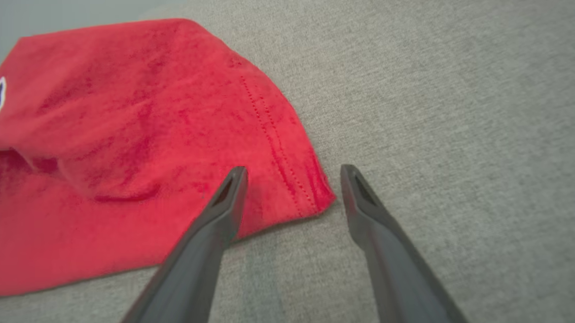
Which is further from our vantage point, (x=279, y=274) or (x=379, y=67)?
(x=379, y=67)

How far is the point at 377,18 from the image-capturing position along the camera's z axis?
0.497ft

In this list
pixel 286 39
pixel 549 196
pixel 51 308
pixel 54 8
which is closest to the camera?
pixel 549 196

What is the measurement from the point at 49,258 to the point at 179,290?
11.9cm

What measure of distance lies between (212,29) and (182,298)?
20.5 centimetres

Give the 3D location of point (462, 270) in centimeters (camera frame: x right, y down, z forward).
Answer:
(5.9, 3.7, 8.5)

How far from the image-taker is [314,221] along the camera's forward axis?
10.5 centimetres

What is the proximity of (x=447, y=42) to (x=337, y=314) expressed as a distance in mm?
140

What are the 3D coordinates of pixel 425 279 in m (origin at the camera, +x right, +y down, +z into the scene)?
(0.034, 0.029, 0.062)

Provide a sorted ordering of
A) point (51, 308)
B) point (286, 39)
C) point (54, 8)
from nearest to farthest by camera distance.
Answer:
point (51, 308) → point (286, 39) → point (54, 8)

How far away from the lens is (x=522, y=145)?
3.81 inches

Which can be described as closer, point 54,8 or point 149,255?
point 149,255

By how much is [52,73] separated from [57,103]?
2.3 centimetres

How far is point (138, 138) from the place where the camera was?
0.461 feet

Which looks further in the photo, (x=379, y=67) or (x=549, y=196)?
(x=379, y=67)

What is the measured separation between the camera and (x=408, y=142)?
109 millimetres

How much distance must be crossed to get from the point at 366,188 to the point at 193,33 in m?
0.158

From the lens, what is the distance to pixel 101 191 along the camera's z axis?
130 mm

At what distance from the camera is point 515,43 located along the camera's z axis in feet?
0.389

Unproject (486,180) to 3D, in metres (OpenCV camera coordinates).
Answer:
(0.076, 0.007, 0.095)

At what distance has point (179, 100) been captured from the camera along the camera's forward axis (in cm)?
15.0

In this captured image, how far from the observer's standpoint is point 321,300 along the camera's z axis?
3.62 inches

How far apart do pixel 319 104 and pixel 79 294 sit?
0.500 ft
